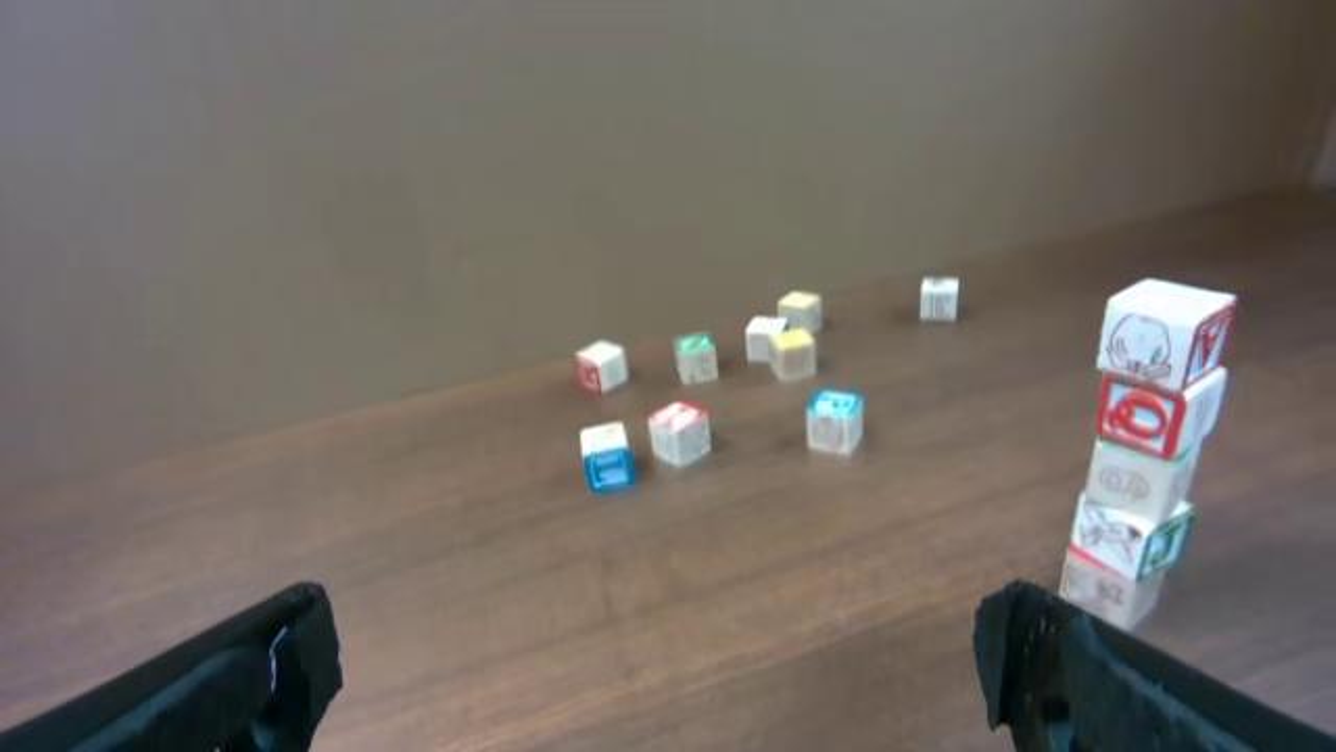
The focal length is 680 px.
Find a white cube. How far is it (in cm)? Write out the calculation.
Pixel: (1165, 316)
Endpoints: (1156, 383), (1176, 284)
Span in pixels = √((1176 - 1156)² + (383 - 284)²) = 101 px
Real span ≈ 3.7 cm
Distance = focal length · real span / span in pixels = 680 · 3.7 / 101 = 24.9 cm
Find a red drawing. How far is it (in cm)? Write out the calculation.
Pixel: (1138, 347)
Endpoints: (1132, 375), (1153, 320)
Span in pixels = √((1153 - 1132)² + (375 - 320)²) = 59 px
Real span ≈ 2.1 cm
Distance = focal length · real span / span in pixels = 680 · 2.1 / 59 = 24.2 cm
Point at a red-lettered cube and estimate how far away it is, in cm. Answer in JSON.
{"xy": [1157, 420], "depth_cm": 25.2}
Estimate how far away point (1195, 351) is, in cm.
23.6
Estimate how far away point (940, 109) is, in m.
0.642
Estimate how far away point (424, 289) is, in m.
0.575
